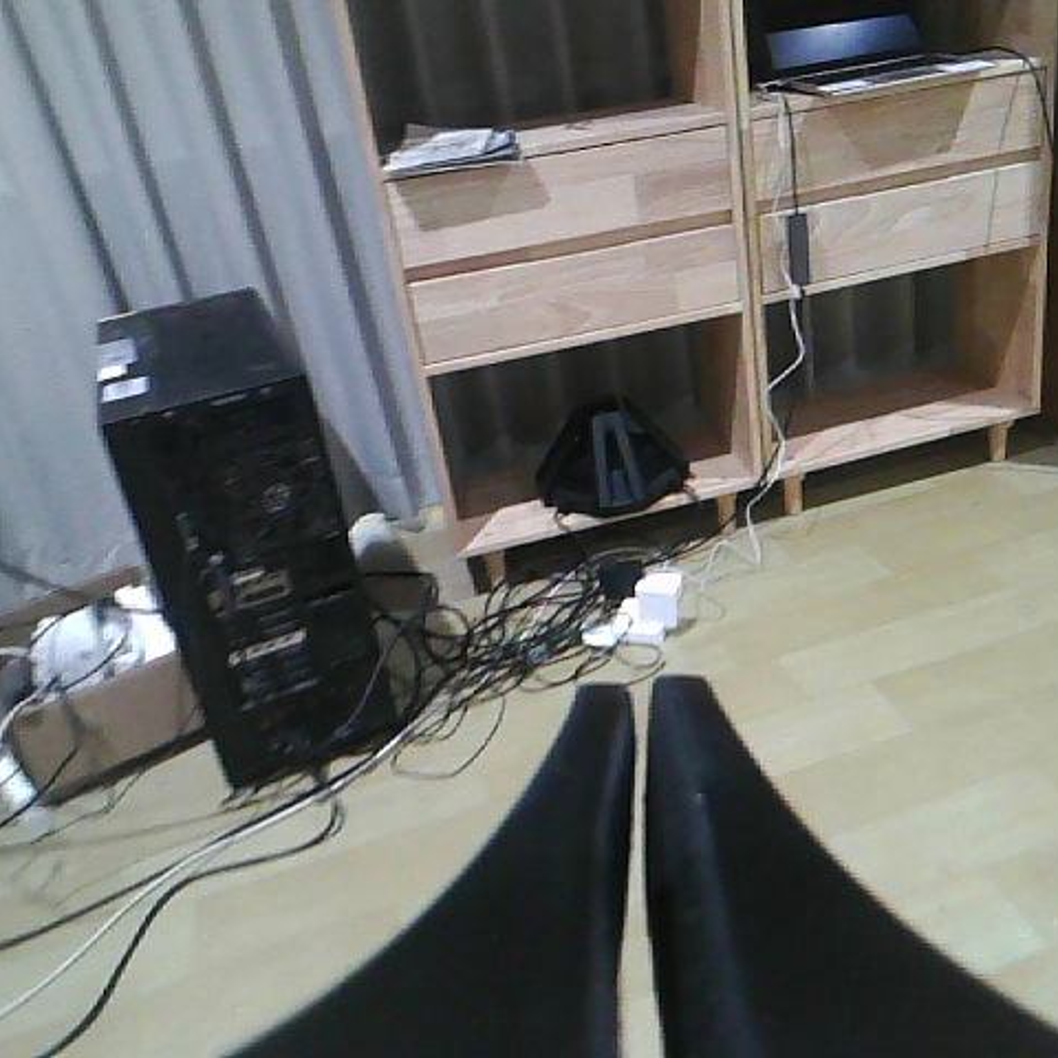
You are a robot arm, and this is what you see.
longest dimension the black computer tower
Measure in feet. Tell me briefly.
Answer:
It's about 2.5 ft long.
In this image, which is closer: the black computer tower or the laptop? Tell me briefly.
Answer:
The black computer tower, I think.
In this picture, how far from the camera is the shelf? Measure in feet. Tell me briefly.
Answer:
Estimated at 5.7 ft.
